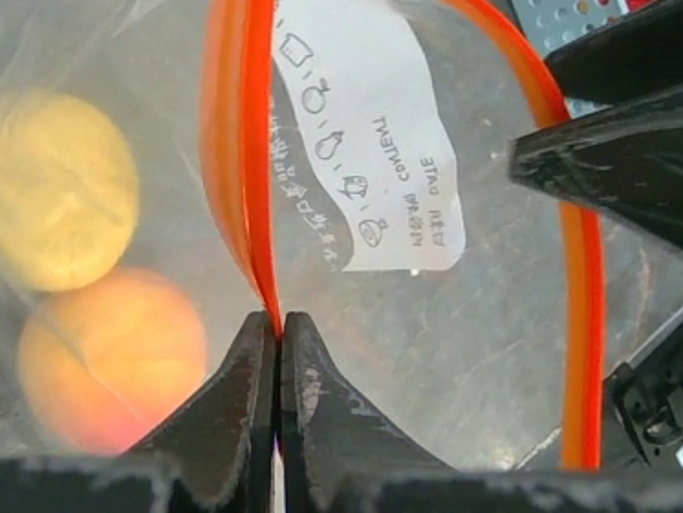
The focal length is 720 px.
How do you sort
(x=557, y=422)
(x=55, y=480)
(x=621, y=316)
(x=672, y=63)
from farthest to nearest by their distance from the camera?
(x=621, y=316), (x=557, y=422), (x=672, y=63), (x=55, y=480)

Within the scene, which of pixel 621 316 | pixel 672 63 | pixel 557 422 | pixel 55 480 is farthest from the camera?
pixel 621 316

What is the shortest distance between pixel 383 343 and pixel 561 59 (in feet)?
0.806

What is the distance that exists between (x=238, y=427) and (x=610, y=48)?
0.162m

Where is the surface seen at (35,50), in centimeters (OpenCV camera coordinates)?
(-14.4, -9.7, 32.3)

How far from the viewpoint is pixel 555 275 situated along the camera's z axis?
49.6 centimetres

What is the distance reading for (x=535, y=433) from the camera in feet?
1.595

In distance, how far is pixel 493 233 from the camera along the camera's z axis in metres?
0.469

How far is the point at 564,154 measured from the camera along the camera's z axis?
0.597 ft

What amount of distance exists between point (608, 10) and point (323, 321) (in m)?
0.241

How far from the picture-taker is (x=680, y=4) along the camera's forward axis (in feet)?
0.605

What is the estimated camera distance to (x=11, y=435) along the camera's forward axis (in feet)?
1.052

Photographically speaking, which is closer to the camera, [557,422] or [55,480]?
[55,480]

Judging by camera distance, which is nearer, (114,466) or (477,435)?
(114,466)

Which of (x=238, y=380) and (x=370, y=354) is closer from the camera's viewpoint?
(x=238, y=380)

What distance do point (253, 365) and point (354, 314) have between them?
30.5 cm

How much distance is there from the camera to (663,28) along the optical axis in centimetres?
19.0

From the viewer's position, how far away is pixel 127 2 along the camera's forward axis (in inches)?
13.30

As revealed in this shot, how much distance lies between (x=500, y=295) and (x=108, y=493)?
1.486 feet

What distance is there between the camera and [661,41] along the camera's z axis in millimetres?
193

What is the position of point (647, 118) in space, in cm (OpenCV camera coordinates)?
(6.9, -3.1, 16.5)

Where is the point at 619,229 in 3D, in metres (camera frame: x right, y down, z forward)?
(0.200, -0.020, 0.529)

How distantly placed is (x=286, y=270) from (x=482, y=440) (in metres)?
0.176
